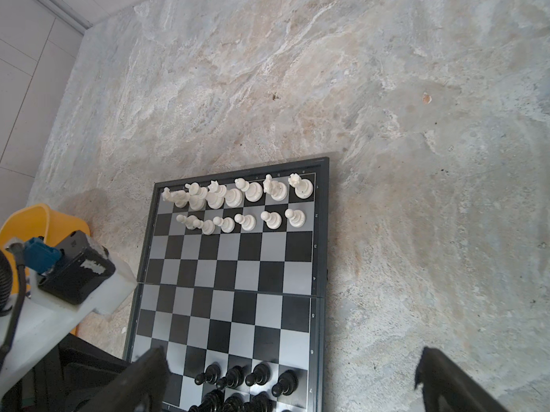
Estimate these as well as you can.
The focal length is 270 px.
Direction to move the gripper sideways, toward the chessboard at pixel (x=229, y=297): left.
From the white chessmen at pixel (x=303, y=185), the jaws are off to the left as seen in the photo.
